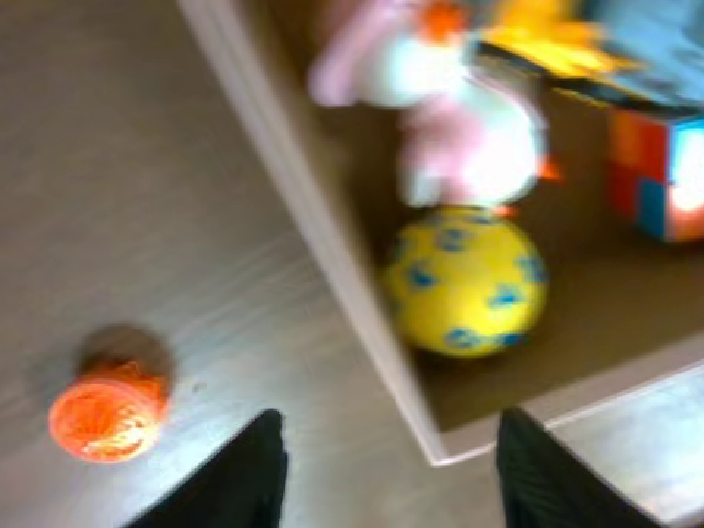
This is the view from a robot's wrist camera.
Prompt: Looking at the yellow ball @ x=464, y=279, how wide is it?
Response: Width-wise, the yellow ball @ x=464, y=279 comes in at 2.5 inches.

Prompt: What is the distance between the camera and the yellow ball @ x=464, y=279?
Response: The yellow ball @ x=464, y=279 lies at roughly 7.2 inches from the camera.

